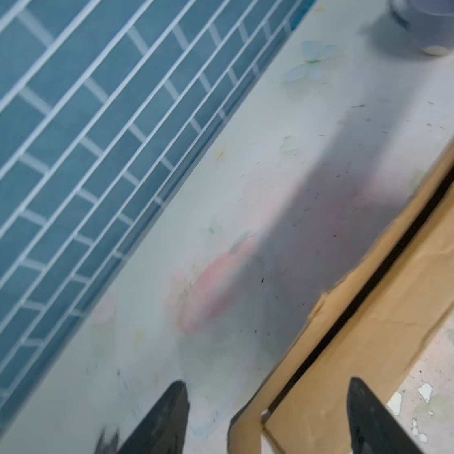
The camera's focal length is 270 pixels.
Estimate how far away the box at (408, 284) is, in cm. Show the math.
Actual span ~ 6.6 cm
Edge pixels: (367, 253), (448, 314)
Span in pixels = sqrt((448 - 367)**2 + (314 - 253)**2) = 101 px
Distance from the camera = focal length * actual span / span in pixels = 270 * 6.6 / 101 = 17.6 cm
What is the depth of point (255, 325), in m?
0.39
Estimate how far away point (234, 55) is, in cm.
54.7
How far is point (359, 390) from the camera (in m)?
0.09
